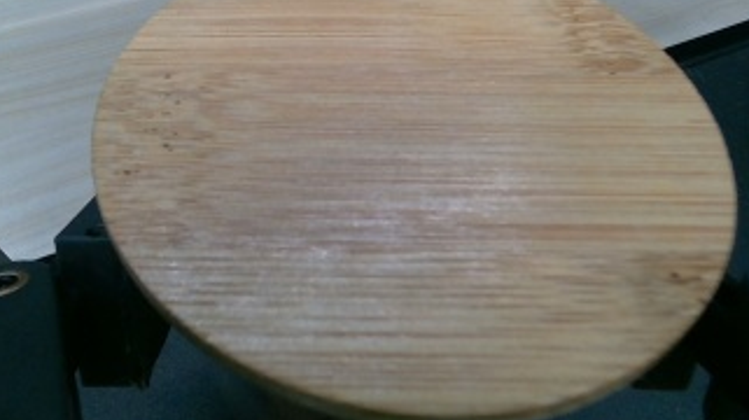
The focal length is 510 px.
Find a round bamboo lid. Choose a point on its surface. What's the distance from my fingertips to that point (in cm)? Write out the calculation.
Where the fingertips would meet: at (360, 185), depth ≈ 11.4 cm
Round bamboo lid: at (414, 176), depth ≈ 4.8 cm
Forward = object depth - fingertip depth = 4.8 - 11.4 = -6.6 cm
Right of the fingertips ≈ 0.0 cm
Down from the fingertips ≈ -0.5 cm
Distance = sqrt(forward^2 + right^2 + down^2) = sqrt((-6.6)^2 + 0.0^2 + (-0.5)^2) = 6.6 cm
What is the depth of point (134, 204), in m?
0.046
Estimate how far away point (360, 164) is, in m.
0.049
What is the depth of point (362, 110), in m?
0.053
